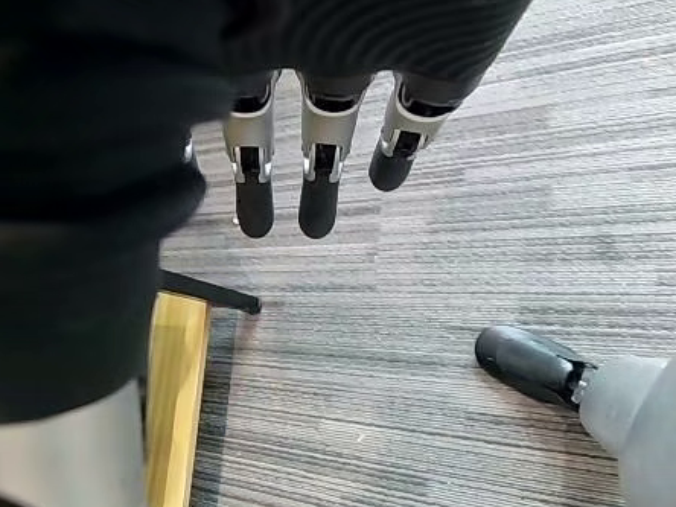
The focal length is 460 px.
Compare the point at [407, 25] with the point at [605, 311]: which one is closer to the camera?
Answer: The point at [407, 25]
The point at [251, 244] is how far from the point at [407, 25]?
Answer: 0.671 m
Which lies at the greater depth: the point at [251, 244] or the point at [486, 271]?
Answer: The point at [251, 244]
Give the depth of the point at [594, 360] relative to the camera.
Answer: 0.528 m
What's the spatial distance between the point at [486, 271] and the point at [605, 311]?
Answer: 0.126 m
Depth to the point at [632, 12], please.
Answer: 0.584 m
Distance of the point at [361, 86] from the lens?
Answer: 0.097 m
Length of the straight line joining the point at [361, 86] and the point at [594, 360]?
Answer: 0.529 m
